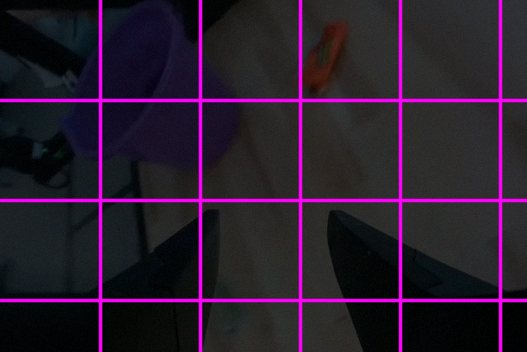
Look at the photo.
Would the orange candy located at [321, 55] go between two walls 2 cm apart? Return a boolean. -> false
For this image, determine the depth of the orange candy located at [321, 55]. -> approx. 31.9 cm
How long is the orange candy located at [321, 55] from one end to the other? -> approx. 7.9 cm
